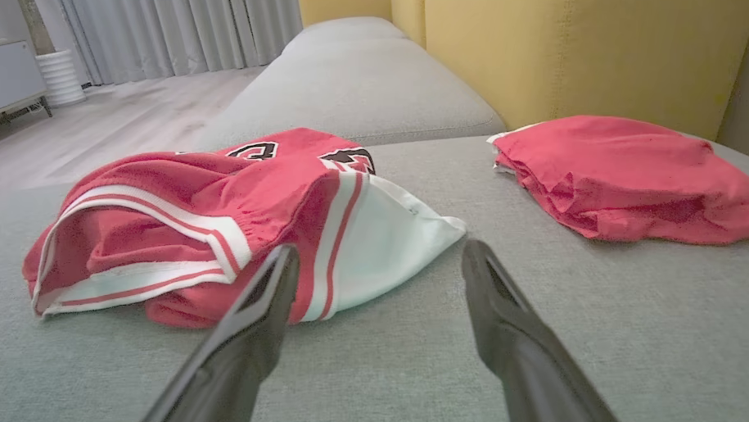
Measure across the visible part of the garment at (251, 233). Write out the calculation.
Actual size ≈ 27.8 cm
Edges: (23, 270), (425, 205)
Size in pixels = sqrt((425 - 23)^2 + (270 - 205)^2) = 407 px
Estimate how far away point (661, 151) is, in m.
0.321
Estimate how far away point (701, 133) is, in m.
0.631
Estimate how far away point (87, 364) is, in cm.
22.8
